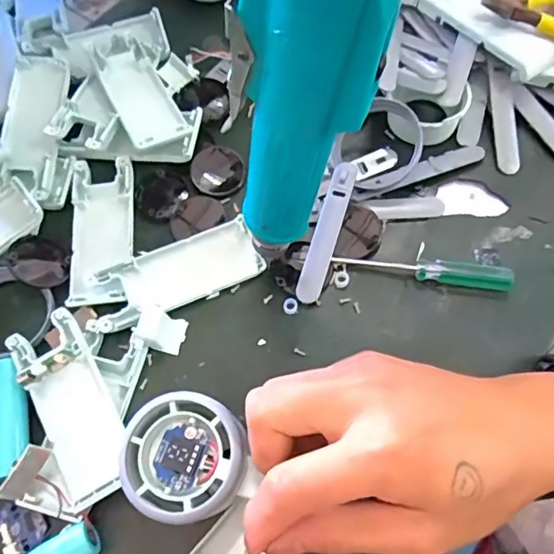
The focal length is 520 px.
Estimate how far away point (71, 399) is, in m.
0.28
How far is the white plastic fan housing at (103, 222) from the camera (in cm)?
33.8
